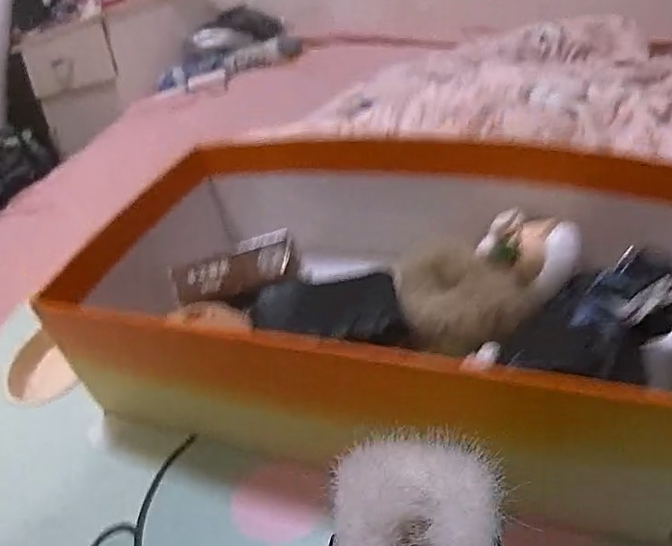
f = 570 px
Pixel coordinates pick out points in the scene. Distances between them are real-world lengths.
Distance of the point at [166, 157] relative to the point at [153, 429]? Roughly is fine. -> around 881 mm
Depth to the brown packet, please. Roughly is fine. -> around 246 mm
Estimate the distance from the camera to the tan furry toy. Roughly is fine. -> around 206 mm
